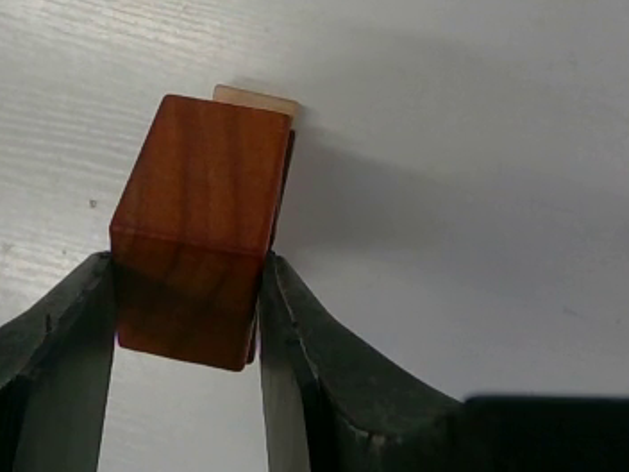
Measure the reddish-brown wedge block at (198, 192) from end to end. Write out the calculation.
Actual size ≈ 5.7 cm
Edges: (166, 356), (217, 102)
Size in the image = √((217 − 166)² + (356 − 102)²) = 259 px
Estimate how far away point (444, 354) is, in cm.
25.8
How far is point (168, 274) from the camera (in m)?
0.137
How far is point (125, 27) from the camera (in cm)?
26.3
